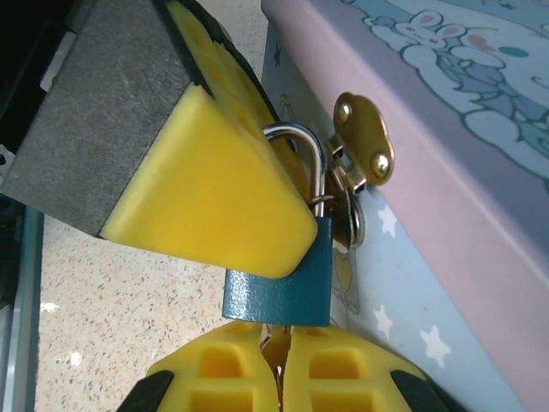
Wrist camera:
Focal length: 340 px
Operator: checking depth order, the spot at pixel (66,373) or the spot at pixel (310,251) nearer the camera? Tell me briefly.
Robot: The spot at pixel (310,251), it seems.
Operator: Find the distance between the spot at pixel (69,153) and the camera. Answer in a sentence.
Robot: Its depth is about 0.068 m.
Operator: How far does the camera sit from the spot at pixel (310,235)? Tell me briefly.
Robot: Maybe 0.072 m.
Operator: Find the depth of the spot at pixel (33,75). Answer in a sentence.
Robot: I'd say 0.081 m.
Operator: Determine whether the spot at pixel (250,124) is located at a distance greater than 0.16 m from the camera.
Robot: No
